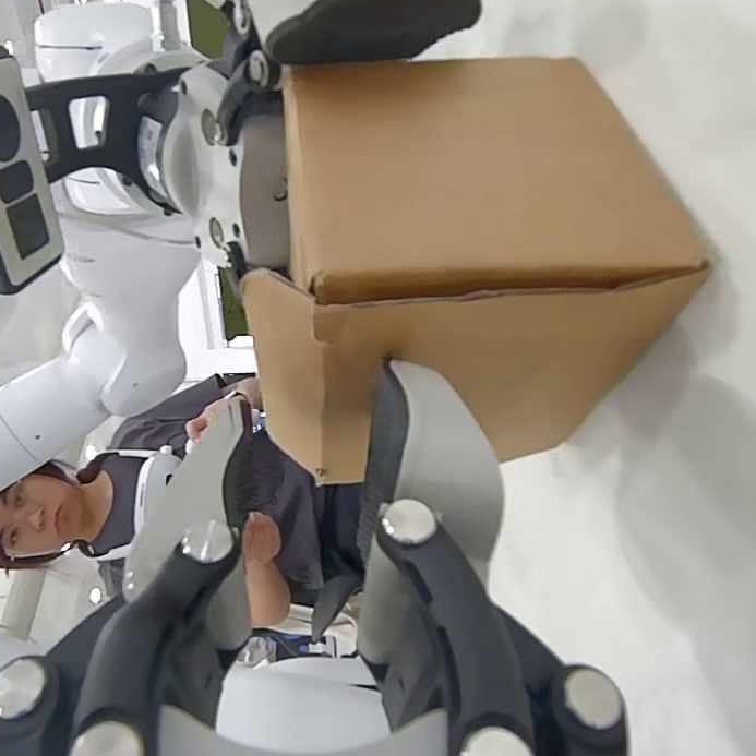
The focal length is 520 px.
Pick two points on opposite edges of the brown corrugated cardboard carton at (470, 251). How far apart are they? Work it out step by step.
True size ≈ 11.1 cm
Edges: (443, 62), (500, 457)
Apparent size = √((500 − 443)² + (457 − 62)²) = 399 px
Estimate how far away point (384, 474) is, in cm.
10.0
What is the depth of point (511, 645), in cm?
6.8
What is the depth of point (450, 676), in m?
0.065
